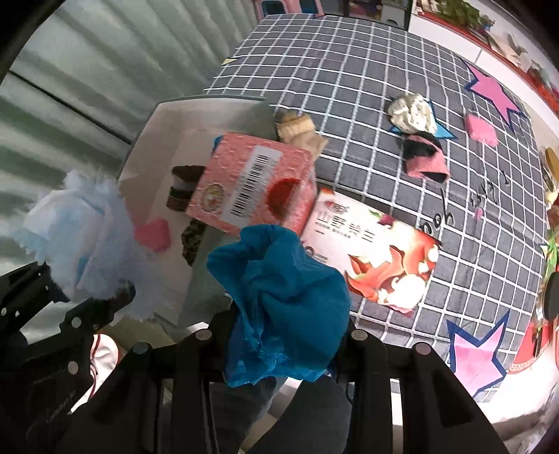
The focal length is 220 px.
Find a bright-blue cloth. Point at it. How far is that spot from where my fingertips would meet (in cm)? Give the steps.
Where the fingertips would meet: pixel (284, 297), depth ~ 12.9 cm
Bright-blue cloth: pixel (292, 300), depth ~ 8.0 cm
Forward = object depth - fingertip depth = 8.0 - 12.9 = -4.9 cm
Right of the fingertips ~ 0.3 cm
Down from the fingertips ~ -1.3 cm
Distance = sqrt(forward**2 + right**2 + down**2) = sqrt((-4.9)**2 + 0.3**2 + (-1.3)**2) = 5.1 cm
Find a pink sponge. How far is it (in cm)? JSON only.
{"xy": [152, 235], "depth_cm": 31.0}
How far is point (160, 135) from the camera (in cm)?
28.7
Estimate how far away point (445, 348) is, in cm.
21.0
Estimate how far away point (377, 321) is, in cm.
24.2
